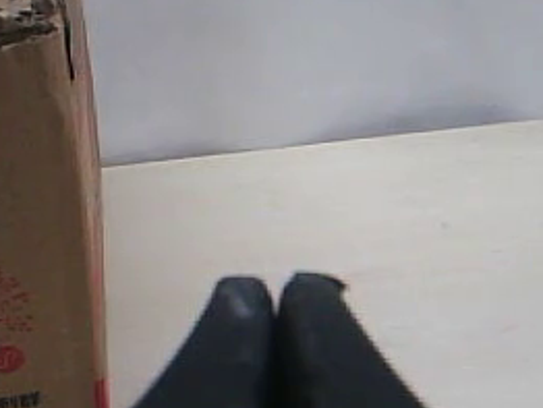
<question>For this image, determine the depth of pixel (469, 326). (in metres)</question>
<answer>approximately 0.481 meters</answer>
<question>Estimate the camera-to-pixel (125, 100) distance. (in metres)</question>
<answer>approximately 0.671 meters</answer>
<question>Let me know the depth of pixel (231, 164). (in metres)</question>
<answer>approximately 0.670 meters</answer>
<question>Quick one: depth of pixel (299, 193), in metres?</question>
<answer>approximately 0.625 meters</answer>
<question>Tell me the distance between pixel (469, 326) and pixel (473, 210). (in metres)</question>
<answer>approximately 0.121 meters</answer>
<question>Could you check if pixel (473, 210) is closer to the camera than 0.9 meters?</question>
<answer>yes</answer>
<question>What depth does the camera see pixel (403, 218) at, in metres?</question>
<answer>approximately 0.584 meters</answer>
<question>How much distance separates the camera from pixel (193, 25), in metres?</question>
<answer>approximately 0.655 meters</answer>
